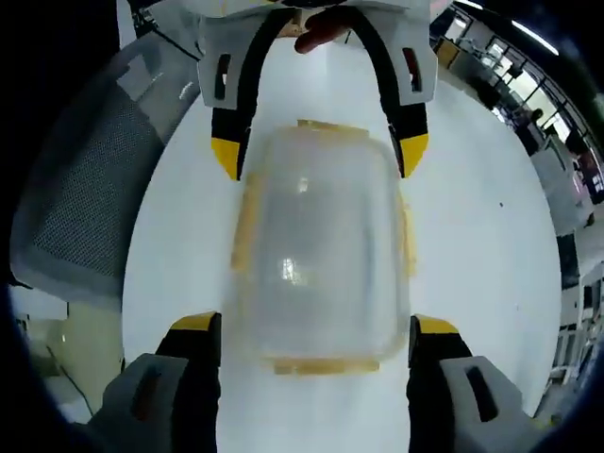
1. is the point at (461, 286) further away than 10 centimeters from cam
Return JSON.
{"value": true}
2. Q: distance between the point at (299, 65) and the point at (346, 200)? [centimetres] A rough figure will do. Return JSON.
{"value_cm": 32}
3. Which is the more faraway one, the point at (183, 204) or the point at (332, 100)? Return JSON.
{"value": "point at (332, 100)"}
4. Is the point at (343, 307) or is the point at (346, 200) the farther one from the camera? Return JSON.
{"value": "point at (346, 200)"}
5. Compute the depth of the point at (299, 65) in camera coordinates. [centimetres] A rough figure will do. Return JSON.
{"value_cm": 30}
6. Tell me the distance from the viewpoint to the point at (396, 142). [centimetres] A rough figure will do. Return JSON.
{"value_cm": 10}
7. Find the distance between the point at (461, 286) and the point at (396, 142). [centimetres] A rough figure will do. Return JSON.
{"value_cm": 21}
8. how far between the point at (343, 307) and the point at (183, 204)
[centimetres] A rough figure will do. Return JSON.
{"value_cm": 20}
